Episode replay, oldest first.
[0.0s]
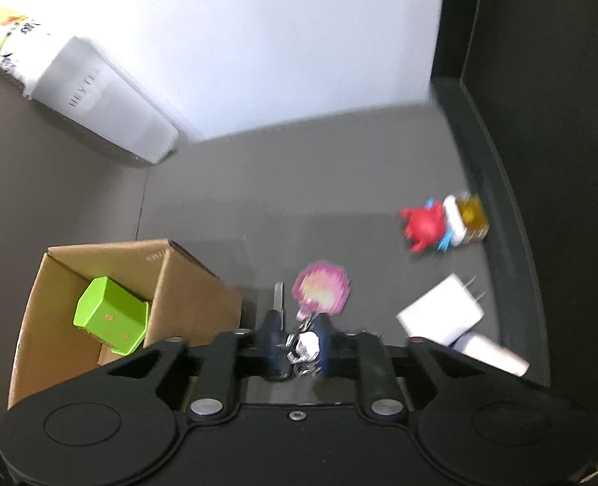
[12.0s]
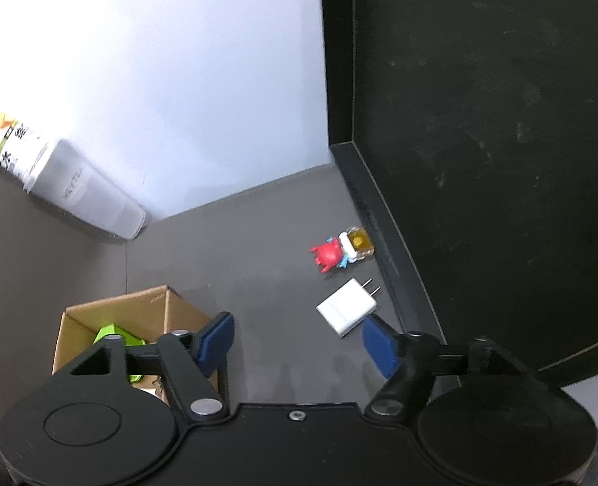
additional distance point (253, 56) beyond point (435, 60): 5.0 inches
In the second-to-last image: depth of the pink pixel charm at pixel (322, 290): 8.3 inches
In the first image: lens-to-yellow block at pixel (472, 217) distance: 7.1 inches
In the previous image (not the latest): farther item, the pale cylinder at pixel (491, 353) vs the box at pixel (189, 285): the box
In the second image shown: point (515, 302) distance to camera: 5.4 inches
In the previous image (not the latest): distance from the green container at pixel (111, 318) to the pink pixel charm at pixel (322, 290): 6.4 inches
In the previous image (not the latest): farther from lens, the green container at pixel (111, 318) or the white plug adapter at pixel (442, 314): the green container
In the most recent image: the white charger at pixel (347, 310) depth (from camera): 10.3 inches
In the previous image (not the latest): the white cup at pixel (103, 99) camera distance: 9.3 inches
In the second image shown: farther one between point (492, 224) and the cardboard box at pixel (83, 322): the cardboard box at pixel (83, 322)
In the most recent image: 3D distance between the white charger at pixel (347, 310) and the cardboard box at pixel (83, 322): 11.2 inches
